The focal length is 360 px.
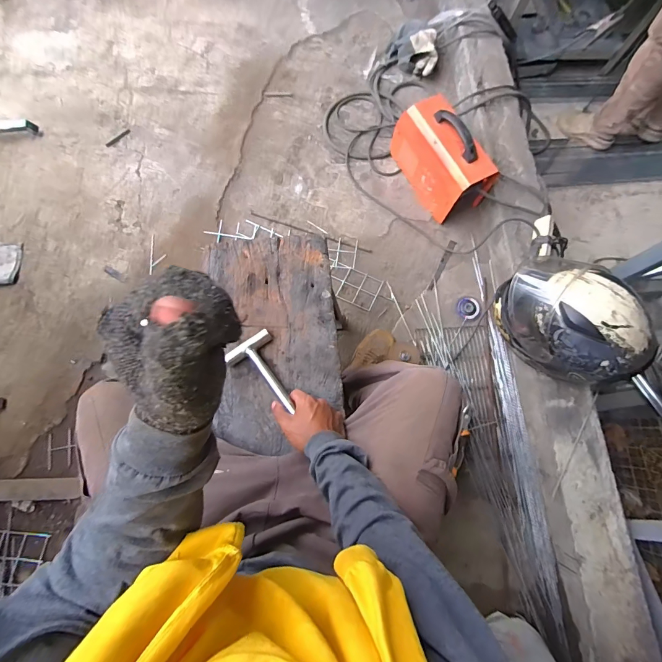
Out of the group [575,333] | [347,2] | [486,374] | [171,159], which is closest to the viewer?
[575,333]

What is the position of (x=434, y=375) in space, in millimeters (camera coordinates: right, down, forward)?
(164, 71, 575)

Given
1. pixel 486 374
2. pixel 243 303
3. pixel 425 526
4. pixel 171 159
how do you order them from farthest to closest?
pixel 171 159
pixel 486 374
pixel 243 303
pixel 425 526

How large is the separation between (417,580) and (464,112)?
55.17 inches

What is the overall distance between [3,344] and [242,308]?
88.4 centimetres

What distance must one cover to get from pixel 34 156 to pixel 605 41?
2460 millimetres

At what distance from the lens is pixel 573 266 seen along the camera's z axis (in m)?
0.838

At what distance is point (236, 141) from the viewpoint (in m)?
1.304

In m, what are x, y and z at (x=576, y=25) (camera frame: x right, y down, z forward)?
(1.115, -1.384, 1.634)

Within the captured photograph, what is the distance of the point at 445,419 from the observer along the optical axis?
21.09 inches

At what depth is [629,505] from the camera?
0.964 metres

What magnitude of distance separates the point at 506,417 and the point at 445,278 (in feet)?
1.485

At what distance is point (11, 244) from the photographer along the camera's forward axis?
3.815 feet

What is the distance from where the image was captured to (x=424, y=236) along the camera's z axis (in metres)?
1.197

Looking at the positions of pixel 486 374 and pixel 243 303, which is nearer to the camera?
pixel 243 303

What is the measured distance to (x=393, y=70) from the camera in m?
1.365

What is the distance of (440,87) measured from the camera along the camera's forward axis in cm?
139.9

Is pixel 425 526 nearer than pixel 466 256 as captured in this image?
Yes

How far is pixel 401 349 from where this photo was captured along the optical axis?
1.007 metres

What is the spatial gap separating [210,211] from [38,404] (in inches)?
29.54

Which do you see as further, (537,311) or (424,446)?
(537,311)

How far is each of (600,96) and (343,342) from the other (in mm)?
1711

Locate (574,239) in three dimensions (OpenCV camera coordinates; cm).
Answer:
(104.3, -39.1, 154.4)
